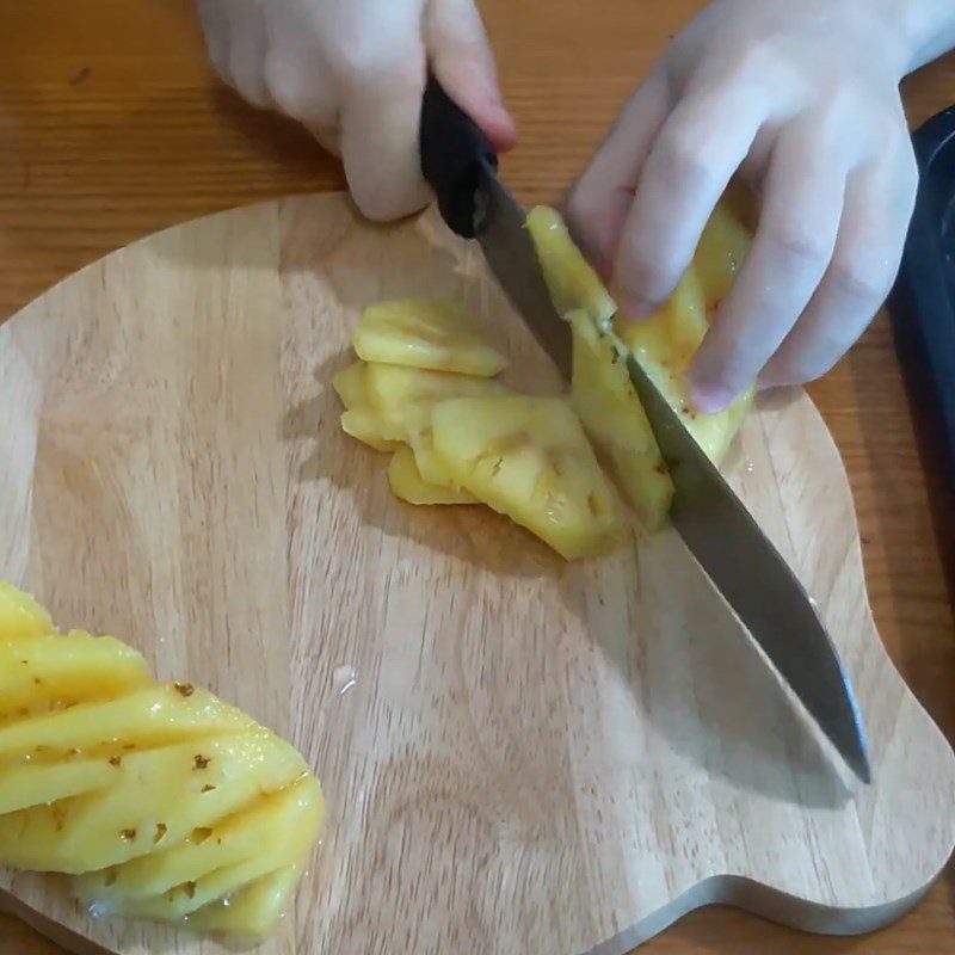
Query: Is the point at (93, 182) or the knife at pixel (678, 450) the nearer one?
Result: knife at pixel (678, 450)
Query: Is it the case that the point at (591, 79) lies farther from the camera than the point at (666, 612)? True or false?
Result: True
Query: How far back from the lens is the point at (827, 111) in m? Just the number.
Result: 0.453
